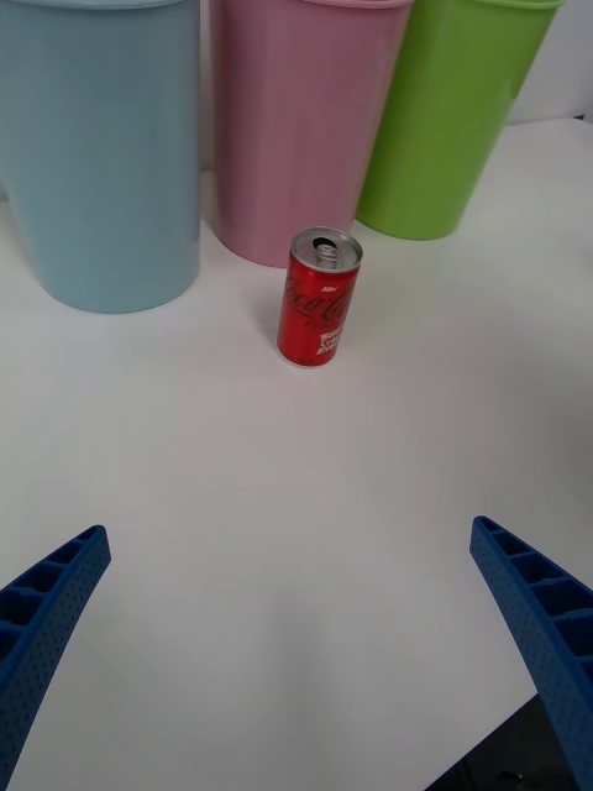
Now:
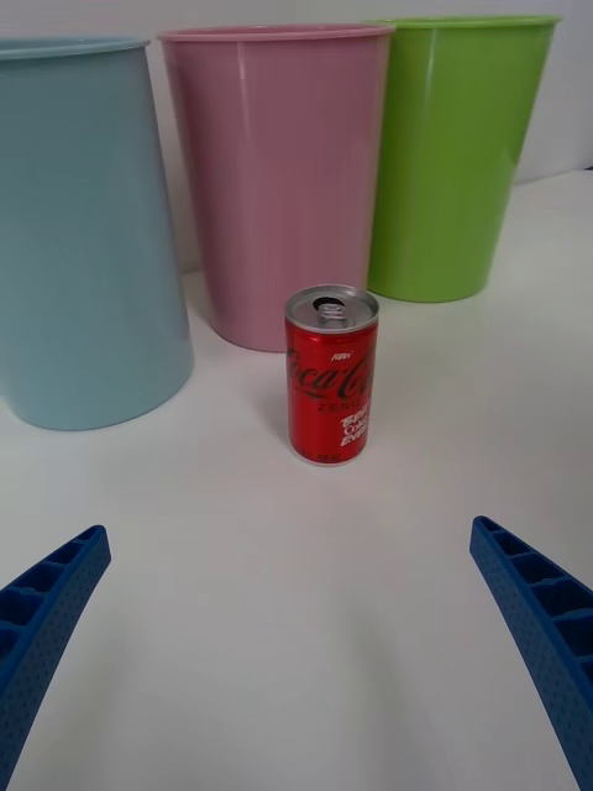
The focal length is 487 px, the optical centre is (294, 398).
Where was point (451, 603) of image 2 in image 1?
[377, 471]
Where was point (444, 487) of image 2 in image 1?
[387, 395]
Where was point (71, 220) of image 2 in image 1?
[126, 144]
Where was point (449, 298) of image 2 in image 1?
[423, 237]
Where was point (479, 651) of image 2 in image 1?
[390, 501]
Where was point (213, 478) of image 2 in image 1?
[215, 367]
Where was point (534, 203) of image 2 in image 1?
[520, 149]
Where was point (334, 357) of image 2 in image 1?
[323, 289]
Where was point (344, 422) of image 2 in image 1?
[322, 337]
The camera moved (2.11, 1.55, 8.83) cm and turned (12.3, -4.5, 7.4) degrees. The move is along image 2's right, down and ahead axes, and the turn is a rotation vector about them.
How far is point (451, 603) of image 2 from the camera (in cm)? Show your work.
In image 1: (377, 471)
Lens distortion: small
Corrected for the turn = (377, 471) rotated by (-12.3, 4.5, -7.4) degrees = (439, 570)
Parallax in y = 570 - 603 = -33 px
Pixels from centre = 570 - 398 = 172 px
Depth = (focal length × move down - pixels from centre × move ahead) / parallax = (487 × 1.55 - 172 × 8.83) / (-33) = (754.85 - 1518.76) / (-33) = -763.91 / (-33) = 23.1 cm
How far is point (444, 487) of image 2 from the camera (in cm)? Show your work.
In image 1: (387, 395)
Lens distortion: small
Corrected for the turn = (387, 395) rotated by (-12.3, 4.5, -7.4) degrees = (435, 487)
Parallax in x = 435 - 444 = -9 px, too small to triangulate
Estimated depth ≈ 28.7 cm
